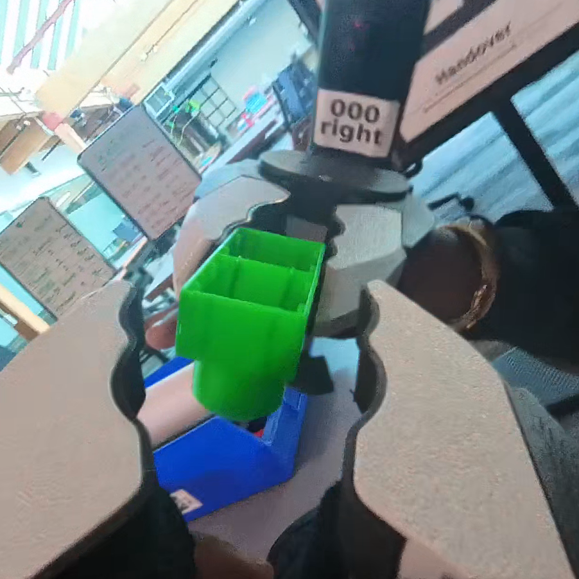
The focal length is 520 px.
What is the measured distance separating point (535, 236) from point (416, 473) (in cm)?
30.5

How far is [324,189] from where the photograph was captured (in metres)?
0.235

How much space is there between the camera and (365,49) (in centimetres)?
24.1

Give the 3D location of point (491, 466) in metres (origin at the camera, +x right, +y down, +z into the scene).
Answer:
(0.029, 0.026, 0.077)

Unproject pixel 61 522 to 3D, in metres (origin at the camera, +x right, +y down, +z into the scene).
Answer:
(-0.030, 0.031, 0.064)

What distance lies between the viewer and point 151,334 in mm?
218

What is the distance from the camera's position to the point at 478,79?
56.8 centimetres

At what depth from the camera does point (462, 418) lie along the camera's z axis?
8.5 cm

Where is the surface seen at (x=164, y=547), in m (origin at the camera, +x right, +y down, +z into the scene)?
(-0.067, 0.137, 0.259)

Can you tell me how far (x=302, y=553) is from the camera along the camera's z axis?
14.05 inches

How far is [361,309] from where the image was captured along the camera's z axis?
0.120 m

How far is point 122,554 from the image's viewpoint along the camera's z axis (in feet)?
0.215

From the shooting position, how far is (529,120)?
273.5 centimetres
